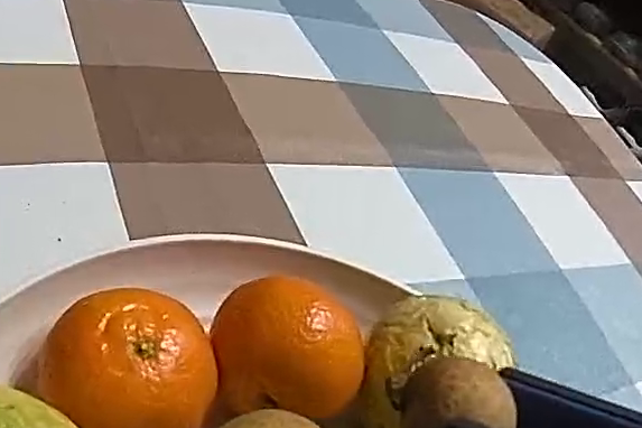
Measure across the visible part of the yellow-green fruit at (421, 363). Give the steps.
Physical span ~ 4.3 cm
Edge pixels: (362, 420), (480, 308)
Span in pixels = sqrt((480 - 362)**2 + (420 - 308)**2) = 163 px
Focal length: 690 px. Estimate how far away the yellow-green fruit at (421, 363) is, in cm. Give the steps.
Depth = focal length * physical span / span in pixels = 690 * 4.3 / 163 = 18.2 cm
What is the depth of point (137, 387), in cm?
14.8
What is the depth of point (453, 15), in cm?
46.4
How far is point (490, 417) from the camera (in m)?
0.131
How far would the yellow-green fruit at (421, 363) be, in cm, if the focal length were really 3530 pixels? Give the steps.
Depth = focal length * physical span / span in pixels = 3530 * 4.3 / 163 = 93.1 cm
